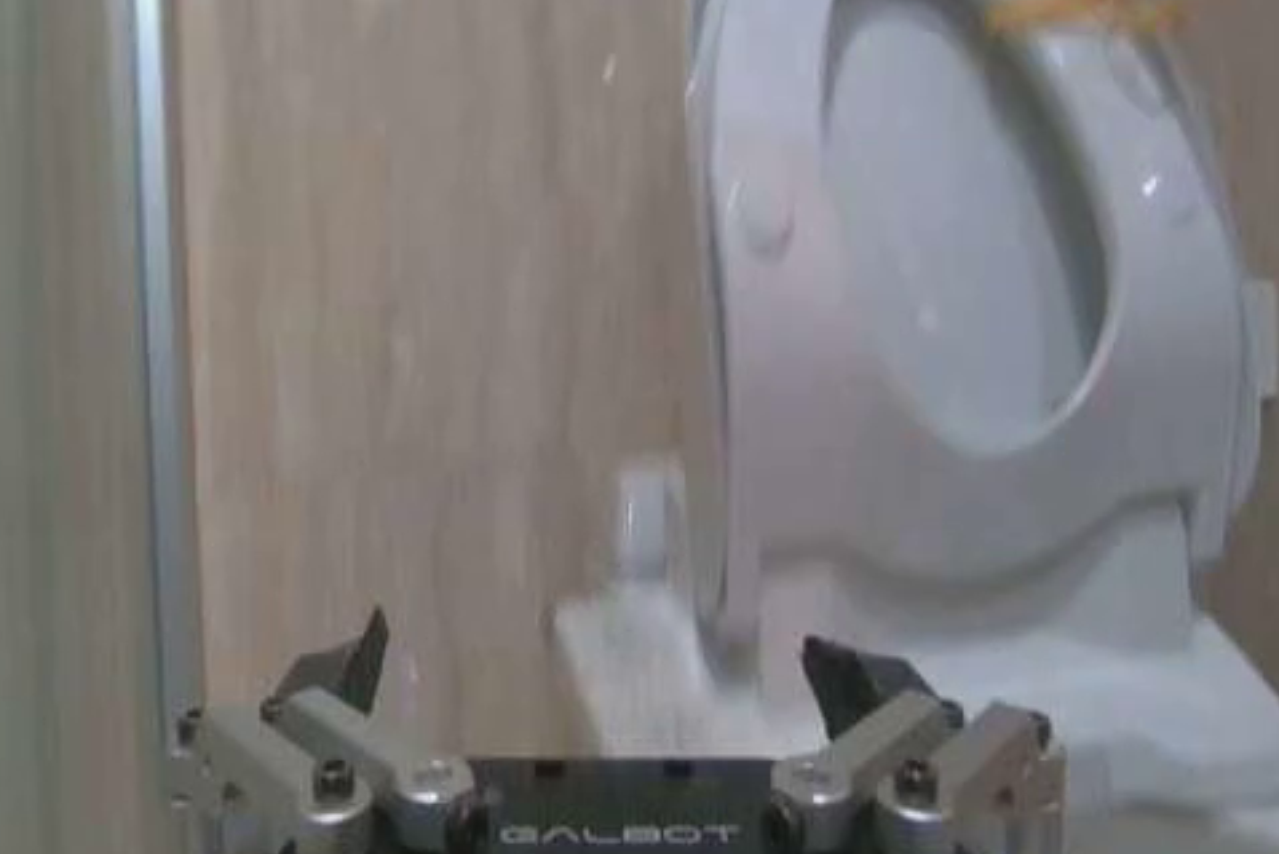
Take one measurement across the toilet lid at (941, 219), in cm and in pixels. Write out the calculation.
True size: about 36.8 cm
Edges: (701, 224), (1225, 215)
Size in pixels = sqrt((1225 - 701)^2 + (224 - 215)^2) = 524 px
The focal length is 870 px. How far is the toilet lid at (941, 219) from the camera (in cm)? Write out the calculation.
Distance = focal length * true size / size in pixels = 870 * 36.8 / 524 = 61.1 cm
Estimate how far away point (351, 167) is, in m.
0.85
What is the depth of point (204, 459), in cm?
80.7
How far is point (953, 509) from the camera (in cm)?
55.2
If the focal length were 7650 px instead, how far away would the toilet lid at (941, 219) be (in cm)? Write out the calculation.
Distance = focal length * true size / size in pixels = 7650 * 36.8 / 524 = 537.3 cm
